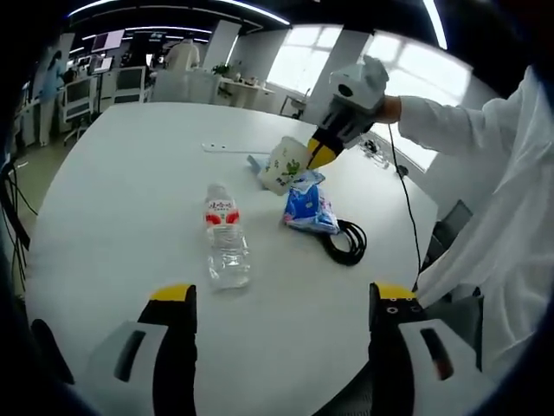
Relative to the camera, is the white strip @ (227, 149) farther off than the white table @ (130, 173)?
Yes
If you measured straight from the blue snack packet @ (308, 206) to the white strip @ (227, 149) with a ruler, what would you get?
0.292 m
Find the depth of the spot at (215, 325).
0.169 m
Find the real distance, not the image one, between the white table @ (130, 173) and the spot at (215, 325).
0.338 m
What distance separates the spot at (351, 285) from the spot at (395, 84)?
2.800 m
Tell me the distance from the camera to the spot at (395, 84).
1.786 m
